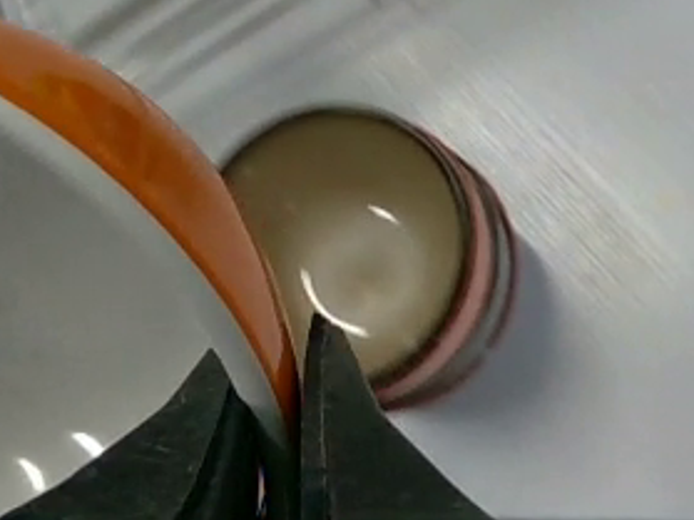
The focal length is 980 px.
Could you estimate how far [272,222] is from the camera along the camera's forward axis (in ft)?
1.334

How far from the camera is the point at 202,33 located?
537mm

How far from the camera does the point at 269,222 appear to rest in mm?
406

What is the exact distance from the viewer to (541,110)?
0.461 metres

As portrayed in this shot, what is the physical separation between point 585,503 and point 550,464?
21mm

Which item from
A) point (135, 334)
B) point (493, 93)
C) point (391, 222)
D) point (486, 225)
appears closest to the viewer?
point (135, 334)

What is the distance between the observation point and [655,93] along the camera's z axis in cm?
44.4

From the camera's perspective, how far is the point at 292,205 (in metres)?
0.407

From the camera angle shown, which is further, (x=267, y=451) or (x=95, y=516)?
(x=267, y=451)

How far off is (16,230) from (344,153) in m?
0.241

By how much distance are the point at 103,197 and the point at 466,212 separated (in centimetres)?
26.1

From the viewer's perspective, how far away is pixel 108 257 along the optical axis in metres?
0.157

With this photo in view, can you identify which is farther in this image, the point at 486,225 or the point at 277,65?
the point at 277,65

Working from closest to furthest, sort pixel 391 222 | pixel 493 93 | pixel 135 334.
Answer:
pixel 135 334 < pixel 391 222 < pixel 493 93

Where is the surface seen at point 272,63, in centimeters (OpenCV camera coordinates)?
(-4.0, -10.5, 51.8)

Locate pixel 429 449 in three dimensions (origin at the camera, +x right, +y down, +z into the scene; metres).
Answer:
(0.037, 0.085, 0.447)

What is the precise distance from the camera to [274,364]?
0.377 feet

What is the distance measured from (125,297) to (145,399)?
0.020m

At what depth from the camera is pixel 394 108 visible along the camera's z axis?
0.488 m

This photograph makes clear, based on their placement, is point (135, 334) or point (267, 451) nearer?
point (267, 451)

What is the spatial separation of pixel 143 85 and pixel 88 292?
1.318 feet

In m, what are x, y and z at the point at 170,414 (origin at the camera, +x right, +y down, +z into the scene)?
(-0.019, 0.016, 0.104)
